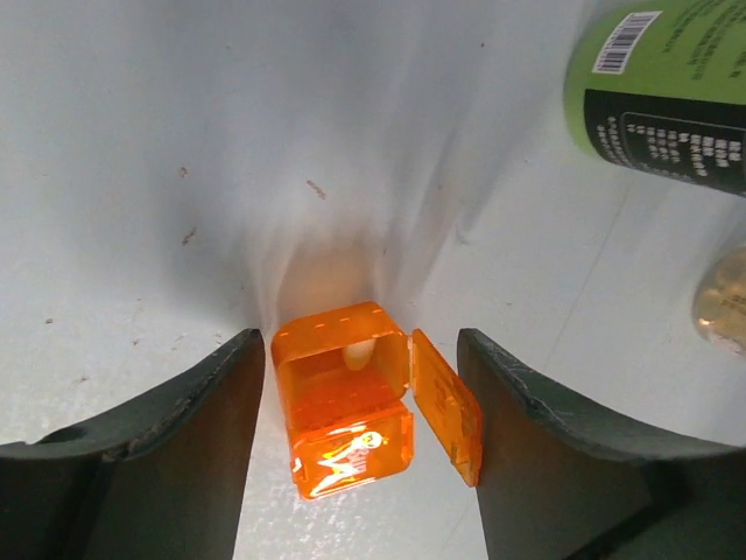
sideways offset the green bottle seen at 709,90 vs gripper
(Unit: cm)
8.3 centimetres right

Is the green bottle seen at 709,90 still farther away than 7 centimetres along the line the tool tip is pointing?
no

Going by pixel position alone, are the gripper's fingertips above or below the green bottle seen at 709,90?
below

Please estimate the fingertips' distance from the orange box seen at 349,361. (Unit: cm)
0.7 centimetres

